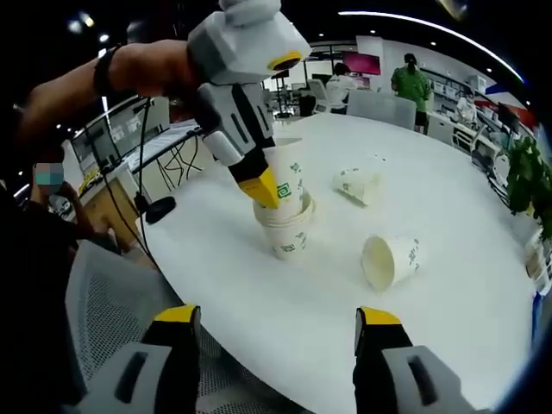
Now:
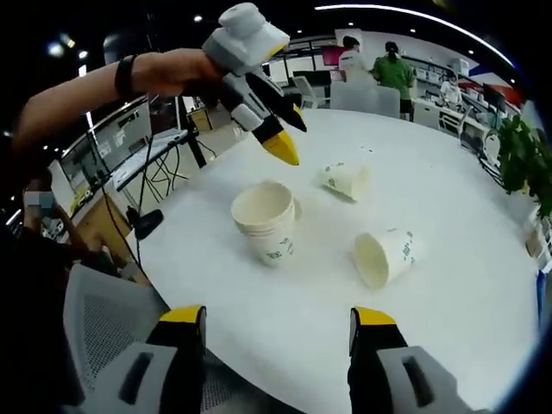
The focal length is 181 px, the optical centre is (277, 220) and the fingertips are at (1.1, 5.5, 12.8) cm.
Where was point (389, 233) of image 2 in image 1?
[397, 238]
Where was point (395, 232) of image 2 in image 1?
[402, 238]
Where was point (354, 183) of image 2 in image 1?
[367, 189]
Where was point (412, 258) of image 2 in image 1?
[417, 264]
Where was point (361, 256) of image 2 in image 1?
[369, 258]
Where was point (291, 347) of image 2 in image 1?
[297, 341]
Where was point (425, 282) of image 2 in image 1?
[427, 289]
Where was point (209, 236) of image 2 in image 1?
[220, 227]
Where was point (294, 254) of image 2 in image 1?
[306, 250]
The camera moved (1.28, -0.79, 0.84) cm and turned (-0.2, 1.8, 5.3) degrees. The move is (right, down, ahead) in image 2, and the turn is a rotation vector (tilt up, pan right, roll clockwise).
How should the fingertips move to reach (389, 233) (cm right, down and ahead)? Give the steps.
Same point in image 1: (397, 238)
Lens distortion: too large to triangulate
Depth by eye: about 19.2 cm
Right of the camera: about 13.8 cm
Down from the camera: about 1.6 cm
From the fingertips = (right, down, depth) - fingertips = (13.8, 1.6, 19.2) - (1.1, 5.5, 12.8) = (12.7, -3.9, 6.4) cm
Is that point where the fingertips would close? no
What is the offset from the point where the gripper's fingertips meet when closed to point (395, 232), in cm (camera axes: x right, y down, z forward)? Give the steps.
Same point in image 1: (402, 238)
Lens distortion: too large to triangulate
Depth by eye: about 19.3 cm
Right of the camera: about 14.9 cm
Down from the camera: about 1.5 cm
From the fingertips = (right, down, depth) - fingertips = (14.9, 1.5, 19.3) - (1.1, 5.5, 12.8) = (13.8, -4.0, 6.5) cm
Is that point where the fingertips would close? no
